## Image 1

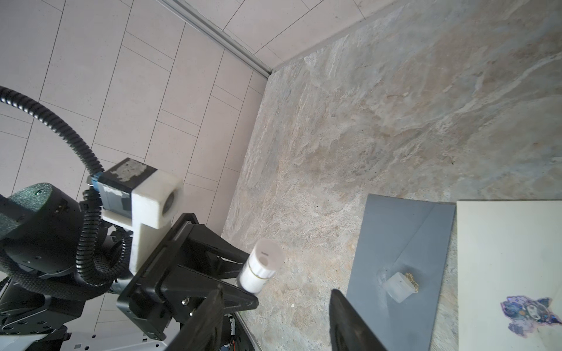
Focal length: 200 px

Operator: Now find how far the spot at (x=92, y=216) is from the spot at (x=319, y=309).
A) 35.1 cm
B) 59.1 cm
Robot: A
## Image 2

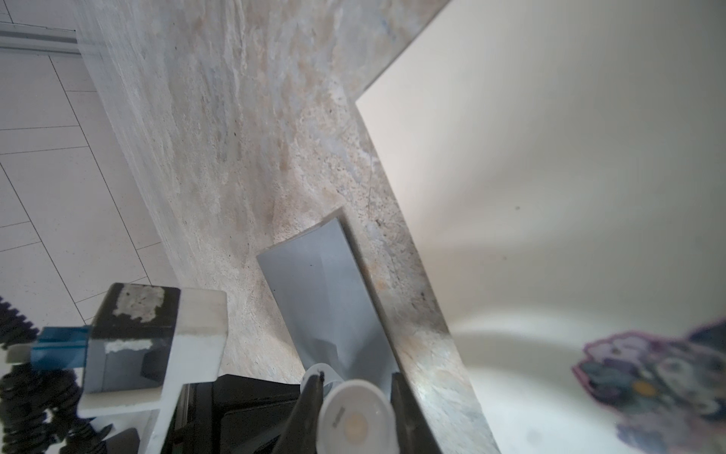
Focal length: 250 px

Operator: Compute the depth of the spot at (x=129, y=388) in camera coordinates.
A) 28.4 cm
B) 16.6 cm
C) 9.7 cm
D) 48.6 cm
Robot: C
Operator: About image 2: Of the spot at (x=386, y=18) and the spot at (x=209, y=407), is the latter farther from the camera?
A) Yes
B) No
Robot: A
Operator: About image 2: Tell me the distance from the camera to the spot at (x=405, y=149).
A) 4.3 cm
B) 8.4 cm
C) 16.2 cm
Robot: B
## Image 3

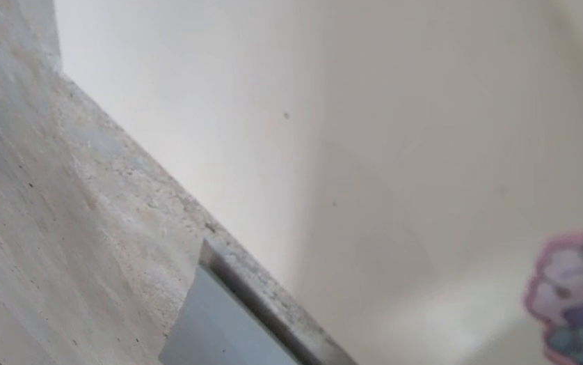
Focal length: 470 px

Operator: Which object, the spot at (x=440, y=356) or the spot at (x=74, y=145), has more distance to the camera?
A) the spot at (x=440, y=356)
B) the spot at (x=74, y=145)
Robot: B
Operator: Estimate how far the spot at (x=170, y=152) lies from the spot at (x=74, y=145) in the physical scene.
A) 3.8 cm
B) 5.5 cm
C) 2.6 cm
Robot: B
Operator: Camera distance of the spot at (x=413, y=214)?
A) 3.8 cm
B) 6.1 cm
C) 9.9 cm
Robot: B
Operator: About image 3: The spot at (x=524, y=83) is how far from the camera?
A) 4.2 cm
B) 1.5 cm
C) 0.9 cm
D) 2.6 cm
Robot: A
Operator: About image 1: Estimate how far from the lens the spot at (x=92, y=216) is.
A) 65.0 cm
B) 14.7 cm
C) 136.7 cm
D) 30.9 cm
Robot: B
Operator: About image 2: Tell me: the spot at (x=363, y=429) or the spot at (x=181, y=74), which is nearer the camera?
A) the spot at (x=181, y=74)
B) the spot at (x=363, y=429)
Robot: B
